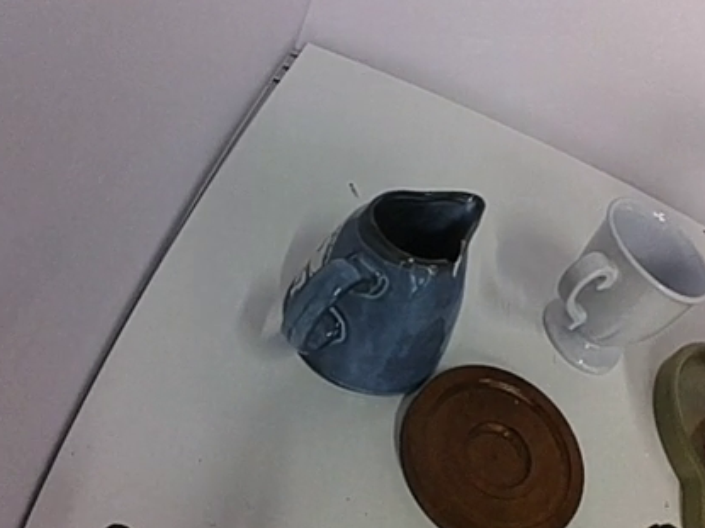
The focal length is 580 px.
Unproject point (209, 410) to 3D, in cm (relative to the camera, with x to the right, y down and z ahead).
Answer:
(-7.0, 7.1, 27.1)

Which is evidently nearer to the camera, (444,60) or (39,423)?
(39,423)

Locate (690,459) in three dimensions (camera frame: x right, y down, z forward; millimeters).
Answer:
(223, 131, 324)

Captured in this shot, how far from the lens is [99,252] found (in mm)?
236

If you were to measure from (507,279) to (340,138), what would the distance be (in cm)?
17.0

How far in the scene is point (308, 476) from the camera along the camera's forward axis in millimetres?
264

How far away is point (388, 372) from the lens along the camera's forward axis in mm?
294

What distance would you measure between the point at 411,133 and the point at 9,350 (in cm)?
38.7

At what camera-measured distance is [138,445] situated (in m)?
0.247

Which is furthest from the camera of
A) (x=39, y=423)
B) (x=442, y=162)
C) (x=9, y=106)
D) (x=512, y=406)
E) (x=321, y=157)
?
(x=442, y=162)

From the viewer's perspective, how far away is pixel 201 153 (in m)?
0.356

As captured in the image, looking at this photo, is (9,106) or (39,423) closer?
(9,106)

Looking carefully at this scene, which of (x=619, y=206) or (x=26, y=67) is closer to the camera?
(x=26, y=67)

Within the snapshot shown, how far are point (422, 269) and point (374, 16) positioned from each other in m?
0.366

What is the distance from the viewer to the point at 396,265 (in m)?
0.259

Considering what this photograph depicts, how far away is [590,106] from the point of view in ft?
1.795

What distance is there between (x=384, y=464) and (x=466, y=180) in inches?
10.57

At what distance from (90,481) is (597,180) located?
523 millimetres

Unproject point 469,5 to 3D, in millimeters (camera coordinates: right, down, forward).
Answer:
(108, -246, 505)

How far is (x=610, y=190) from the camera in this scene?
0.549m

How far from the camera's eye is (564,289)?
317 millimetres

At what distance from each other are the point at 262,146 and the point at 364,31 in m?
0.207

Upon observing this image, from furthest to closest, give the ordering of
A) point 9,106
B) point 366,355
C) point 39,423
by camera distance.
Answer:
point 366,355 → point 39,423 → point 9,106
